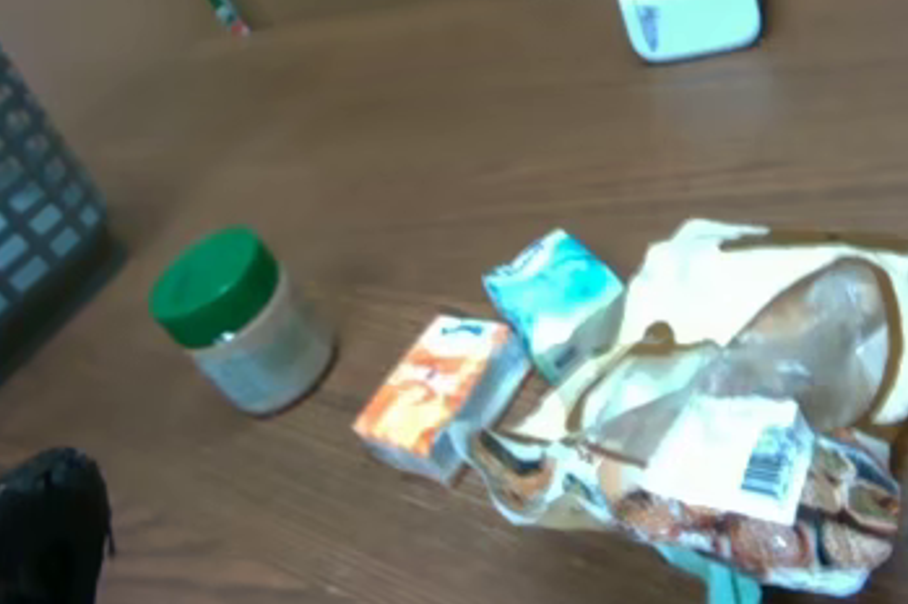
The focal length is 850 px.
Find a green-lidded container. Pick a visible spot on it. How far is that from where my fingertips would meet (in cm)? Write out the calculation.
Where the fingertips would meet: at (513, 493), depth ~ 9.5 cm
Green-lidded container: at (225, 303), depth ~ 41.9 cm
Forward = object depth - fingertip depth = 41.9 - 9.5 = 32.4 cm
Right of the fingertips ~ -14.4 cm
Down from the fingertips ~ 2.5 cm
Straight-line distance = sqrt(forward**2 + right**2 + down**2) = sqrt(32.4**2 + (-14.4)**2 + 2.5**2) = 35.5 cm
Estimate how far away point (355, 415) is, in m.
0.438
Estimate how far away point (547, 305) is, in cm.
39.4
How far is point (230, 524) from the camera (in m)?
0.412
